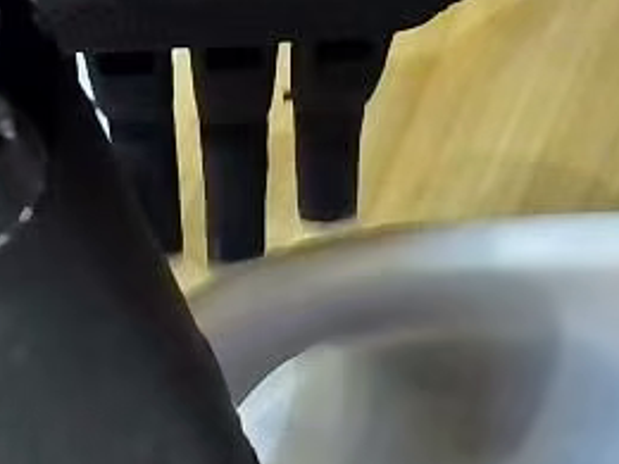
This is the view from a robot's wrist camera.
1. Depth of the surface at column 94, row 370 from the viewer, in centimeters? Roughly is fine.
Approximately 6 cm
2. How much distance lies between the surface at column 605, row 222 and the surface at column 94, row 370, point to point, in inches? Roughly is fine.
Approximately 3 in
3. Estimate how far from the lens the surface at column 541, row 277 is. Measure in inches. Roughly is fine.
Approximately 5 in
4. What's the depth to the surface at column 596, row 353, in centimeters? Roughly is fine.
Approximately 12 cm
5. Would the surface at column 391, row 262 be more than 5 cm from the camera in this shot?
Yes
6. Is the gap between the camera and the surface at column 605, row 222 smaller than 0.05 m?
No
